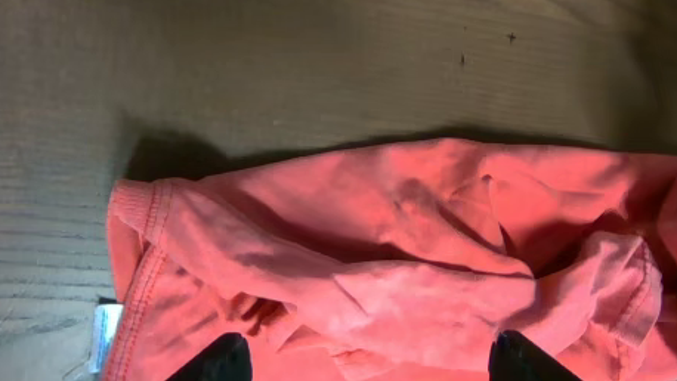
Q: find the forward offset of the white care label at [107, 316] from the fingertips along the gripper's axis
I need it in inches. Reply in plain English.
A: Measured along the approach axis, the fingertips are short of the white care label at [107, 316] by 4.1 in.
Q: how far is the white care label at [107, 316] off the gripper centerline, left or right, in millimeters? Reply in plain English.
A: The arm's lateral step to align the jaws with the white care label at [107, 316] is 124 mm to the left.
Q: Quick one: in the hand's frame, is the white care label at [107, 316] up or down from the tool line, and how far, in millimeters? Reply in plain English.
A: The TCP, moving up or down in the gripper frame to center on the white care label at [107, 316], needs to go 82 mm down.
